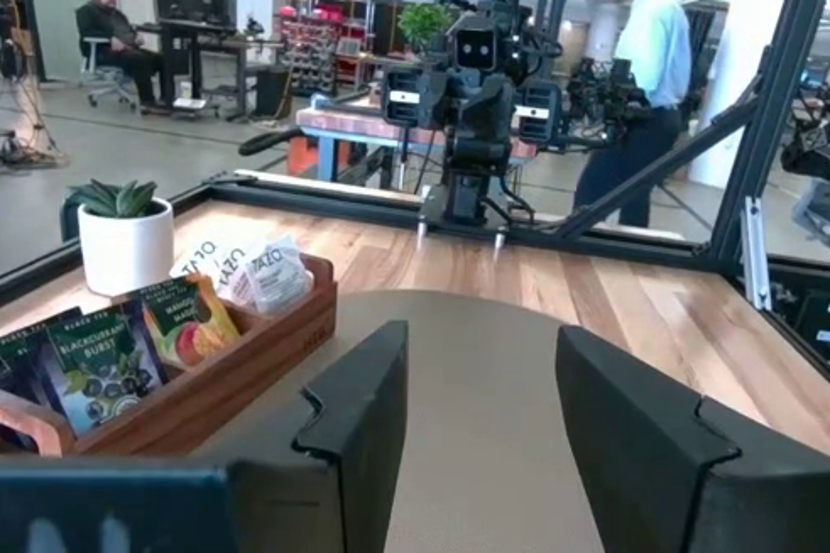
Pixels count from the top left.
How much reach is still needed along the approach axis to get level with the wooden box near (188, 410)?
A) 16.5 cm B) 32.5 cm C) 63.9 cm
A
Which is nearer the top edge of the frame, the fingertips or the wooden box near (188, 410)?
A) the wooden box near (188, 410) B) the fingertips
B
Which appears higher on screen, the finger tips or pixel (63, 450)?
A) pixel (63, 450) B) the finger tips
B
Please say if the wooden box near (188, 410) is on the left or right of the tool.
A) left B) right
A
